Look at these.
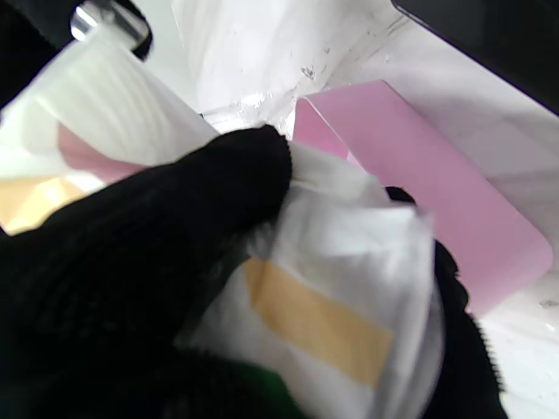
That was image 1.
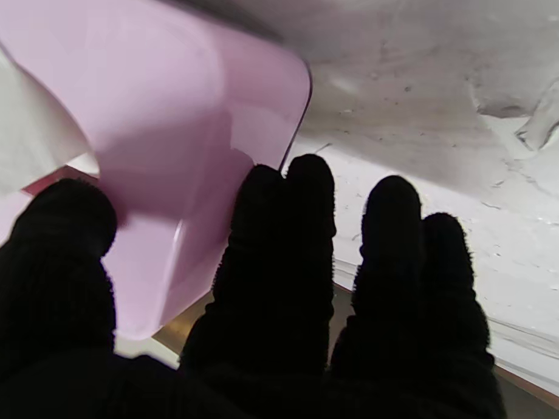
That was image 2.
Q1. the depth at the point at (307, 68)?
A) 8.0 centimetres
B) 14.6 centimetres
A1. B) 14.6 centimetres

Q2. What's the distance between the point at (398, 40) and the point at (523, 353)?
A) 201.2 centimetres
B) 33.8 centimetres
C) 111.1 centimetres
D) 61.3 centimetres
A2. B) 33.8 centimetres

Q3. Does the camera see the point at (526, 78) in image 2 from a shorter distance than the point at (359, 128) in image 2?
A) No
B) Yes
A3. B) Yes

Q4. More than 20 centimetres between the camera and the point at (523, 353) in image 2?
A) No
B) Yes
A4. B) Yes

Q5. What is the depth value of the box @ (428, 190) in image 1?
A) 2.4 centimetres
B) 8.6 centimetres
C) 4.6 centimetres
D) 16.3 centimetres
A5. D) 16.3 centimetres

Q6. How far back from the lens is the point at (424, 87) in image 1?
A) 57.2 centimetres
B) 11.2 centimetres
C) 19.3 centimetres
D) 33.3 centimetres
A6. C) 19.3 centimetres

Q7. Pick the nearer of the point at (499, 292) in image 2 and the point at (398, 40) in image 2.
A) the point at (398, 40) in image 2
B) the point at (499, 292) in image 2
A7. A) the point at (398, 40) in image 2

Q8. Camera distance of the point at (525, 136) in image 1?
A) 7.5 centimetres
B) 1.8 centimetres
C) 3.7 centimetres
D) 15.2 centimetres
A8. D) 15.2 centimetres

